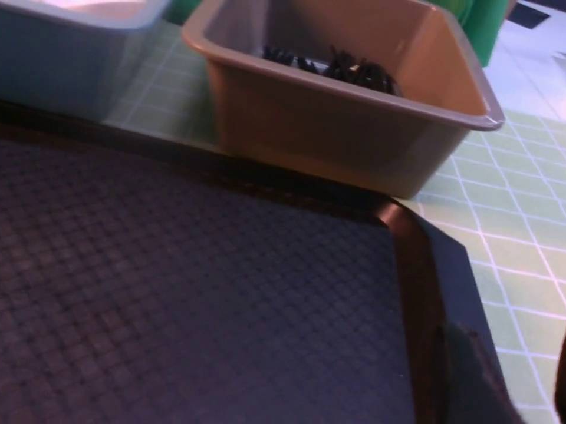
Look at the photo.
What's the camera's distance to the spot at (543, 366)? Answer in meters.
0.304m
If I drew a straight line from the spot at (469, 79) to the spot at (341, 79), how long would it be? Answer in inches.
6.2in
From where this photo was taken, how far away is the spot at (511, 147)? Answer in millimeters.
534mm
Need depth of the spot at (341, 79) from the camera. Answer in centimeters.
53.2cm
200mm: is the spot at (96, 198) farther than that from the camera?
yes
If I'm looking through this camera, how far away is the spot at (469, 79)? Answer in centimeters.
40.3cm
